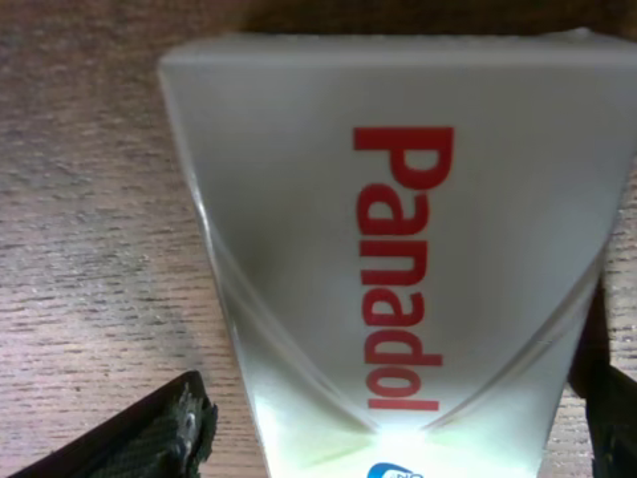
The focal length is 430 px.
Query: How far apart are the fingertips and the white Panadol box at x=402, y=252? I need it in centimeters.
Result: 5.3
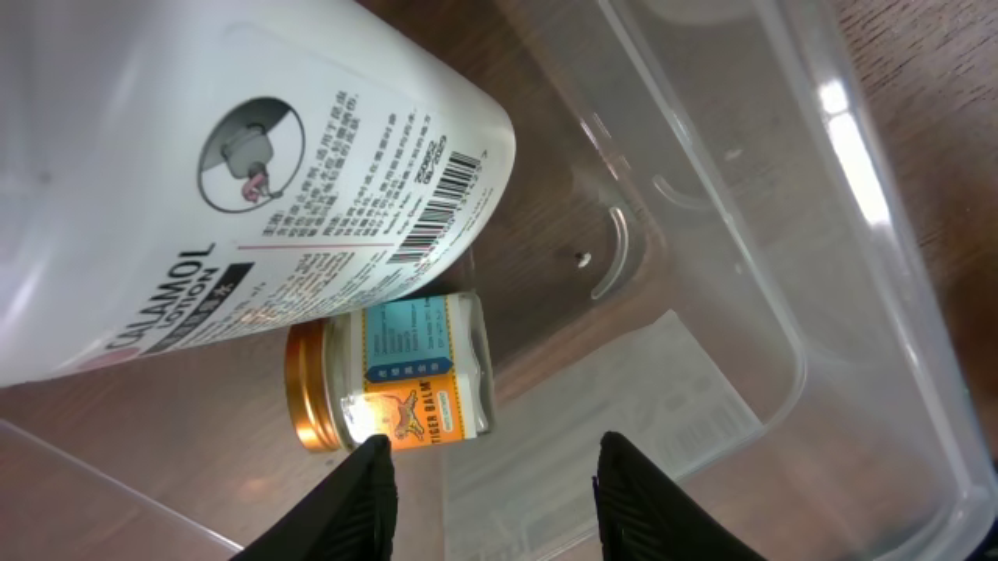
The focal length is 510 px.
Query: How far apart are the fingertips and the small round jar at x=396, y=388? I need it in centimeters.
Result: 3.9
